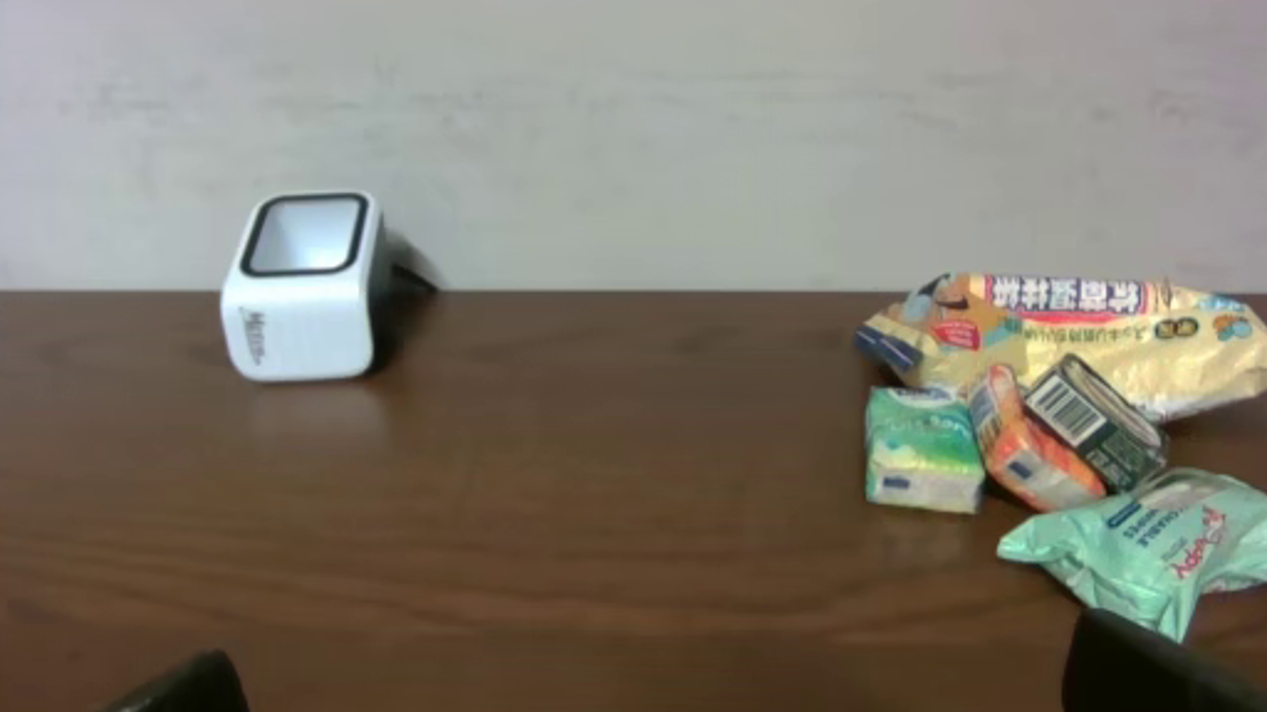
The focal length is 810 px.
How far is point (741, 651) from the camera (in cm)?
31.7
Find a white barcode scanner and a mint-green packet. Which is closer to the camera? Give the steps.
White barcode scanner: at (308, 275), depth ~ 47.9 cm
Mint-green packet: at (924, 456), depth ~ 38.1 cm
Depths: 38.1 < 47.9
Closer to the camera: mint-green packet
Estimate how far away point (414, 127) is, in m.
0.558
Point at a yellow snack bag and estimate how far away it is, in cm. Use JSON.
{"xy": [1176, 342], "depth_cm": 40.6}
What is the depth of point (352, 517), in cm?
39.1
